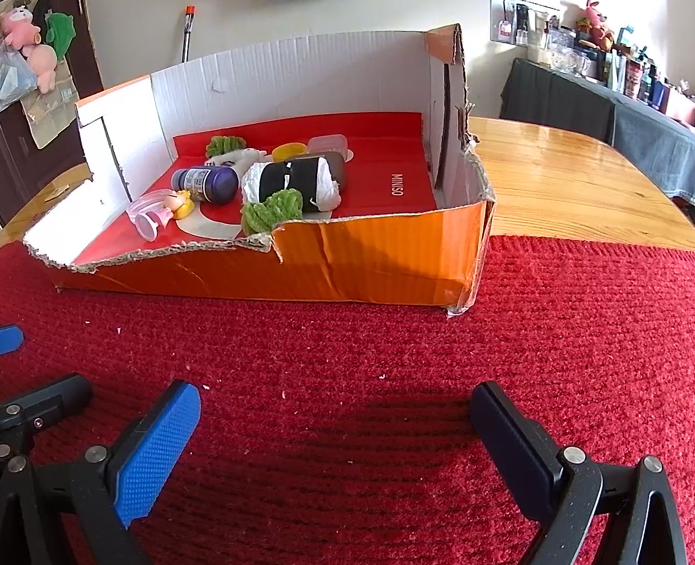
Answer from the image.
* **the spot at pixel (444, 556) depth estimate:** 0.070 metres.
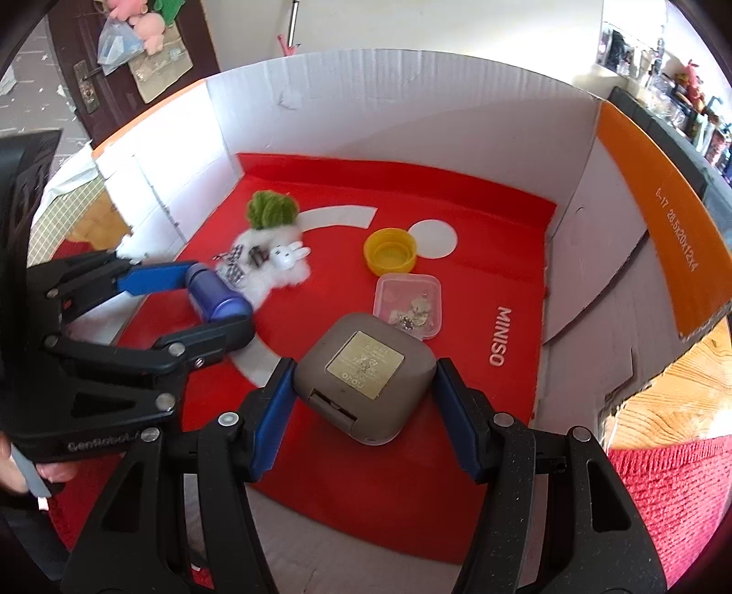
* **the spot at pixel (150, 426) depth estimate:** 0.064 metres.
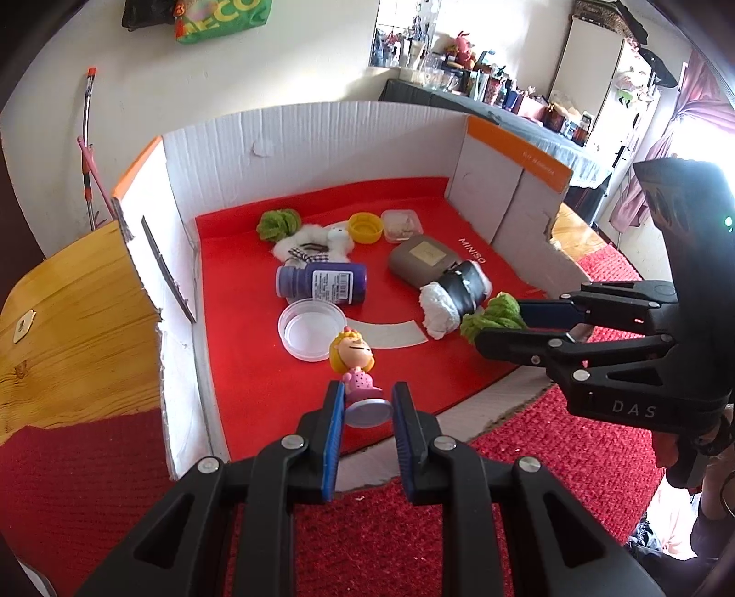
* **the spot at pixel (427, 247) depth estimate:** 0.211 metres.
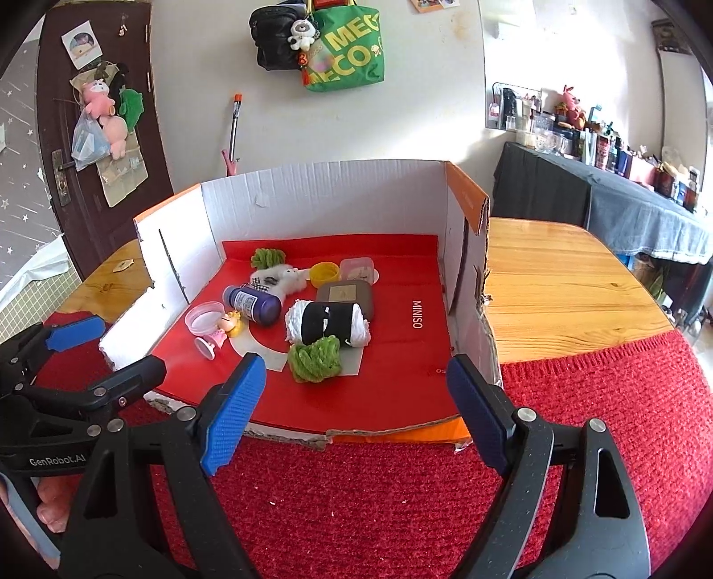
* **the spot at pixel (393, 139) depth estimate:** 1.101 metres.
